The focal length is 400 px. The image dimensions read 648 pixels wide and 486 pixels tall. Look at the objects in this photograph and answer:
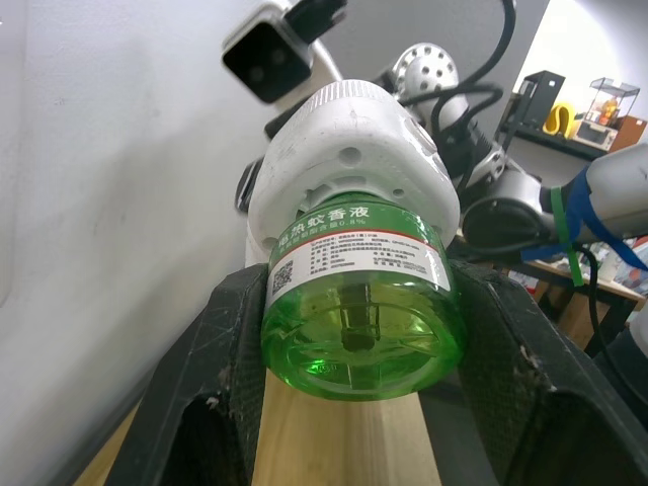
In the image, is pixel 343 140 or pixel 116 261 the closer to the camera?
pixel 343 140

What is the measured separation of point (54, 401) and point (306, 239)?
32.5 cm

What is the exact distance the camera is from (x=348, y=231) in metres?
0.079

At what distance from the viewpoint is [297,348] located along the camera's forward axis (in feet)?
0.262

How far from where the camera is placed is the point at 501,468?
6.7 cm

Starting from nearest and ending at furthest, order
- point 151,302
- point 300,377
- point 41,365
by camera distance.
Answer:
point 300,377 < point 41,365 < point 151,302

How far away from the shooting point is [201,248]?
504 mm

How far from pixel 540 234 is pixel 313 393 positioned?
0.269 m

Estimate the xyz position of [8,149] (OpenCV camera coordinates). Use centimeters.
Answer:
(-17.2, -5.1, 21.3)

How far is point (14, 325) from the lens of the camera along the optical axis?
0.252 meters

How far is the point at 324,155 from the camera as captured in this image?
0.321ft

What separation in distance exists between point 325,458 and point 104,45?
324 mm

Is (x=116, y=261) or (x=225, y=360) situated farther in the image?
(x=116, y=261)

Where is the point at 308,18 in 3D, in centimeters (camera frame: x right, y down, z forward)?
(-0.9, -12.0, 21.1)

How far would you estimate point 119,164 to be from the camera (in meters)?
0.326

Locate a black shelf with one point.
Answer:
[555,139]

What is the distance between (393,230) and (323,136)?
1.28 inches

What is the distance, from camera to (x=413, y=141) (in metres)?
0.105
